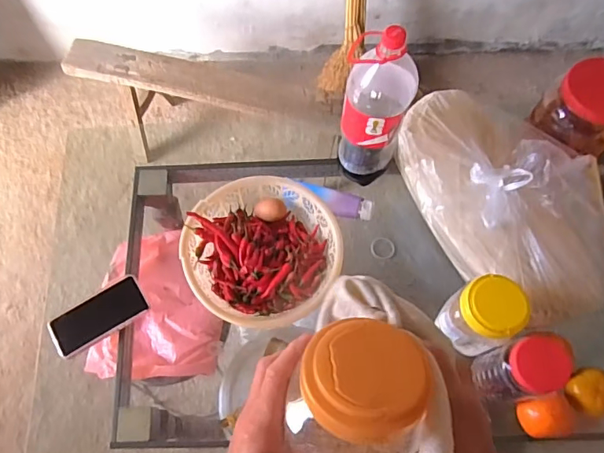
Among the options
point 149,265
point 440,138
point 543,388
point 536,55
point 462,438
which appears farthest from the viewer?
point 536,55

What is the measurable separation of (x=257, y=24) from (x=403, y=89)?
42.35 inches

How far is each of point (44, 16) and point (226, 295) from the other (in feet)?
4.61

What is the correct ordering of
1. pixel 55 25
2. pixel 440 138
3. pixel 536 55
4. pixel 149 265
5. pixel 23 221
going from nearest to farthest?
pixel 440 138 → pixel 149 265 → pixel 23 221 → pixel 55 25 → pixel 536 55

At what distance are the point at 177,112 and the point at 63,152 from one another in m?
0.41

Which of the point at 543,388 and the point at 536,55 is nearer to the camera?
the point at 543,388

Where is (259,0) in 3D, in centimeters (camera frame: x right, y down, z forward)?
(-14.2, -70.5, 157.5)

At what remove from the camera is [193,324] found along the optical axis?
97.9 centimetres

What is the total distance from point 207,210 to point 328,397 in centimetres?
57.4

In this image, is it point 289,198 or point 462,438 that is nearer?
point 462,438

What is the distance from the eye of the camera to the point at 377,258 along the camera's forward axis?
1.56m

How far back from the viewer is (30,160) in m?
1.62

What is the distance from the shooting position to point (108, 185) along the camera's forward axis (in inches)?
62.18

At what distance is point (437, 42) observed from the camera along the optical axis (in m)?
1.81

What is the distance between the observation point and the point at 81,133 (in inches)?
65.59

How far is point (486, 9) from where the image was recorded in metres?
1.70

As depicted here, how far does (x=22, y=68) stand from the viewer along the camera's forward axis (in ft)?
5.99

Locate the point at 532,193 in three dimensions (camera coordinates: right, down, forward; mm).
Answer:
(358, -49, 812)

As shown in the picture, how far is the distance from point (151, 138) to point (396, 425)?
152.9 cm

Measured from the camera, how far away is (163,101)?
5.613 feet

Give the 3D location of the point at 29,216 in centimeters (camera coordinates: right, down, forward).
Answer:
(-88.5, -3.0, 152.5)

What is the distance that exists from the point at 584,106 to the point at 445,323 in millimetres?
406

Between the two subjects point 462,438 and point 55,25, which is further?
point 55,25
